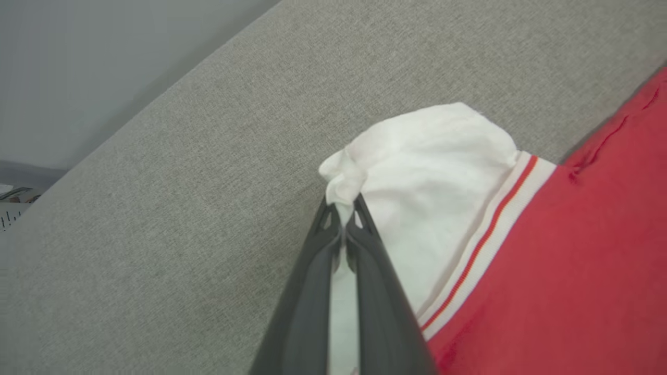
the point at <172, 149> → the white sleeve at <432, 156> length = 17.0 centimetres
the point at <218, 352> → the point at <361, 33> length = 22.1 centimetres
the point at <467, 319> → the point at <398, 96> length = 13.1 centimetres
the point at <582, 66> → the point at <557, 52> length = 1.7 centimetres
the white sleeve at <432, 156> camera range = 13.5 centimetres
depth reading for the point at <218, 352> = 14.3 centimetres
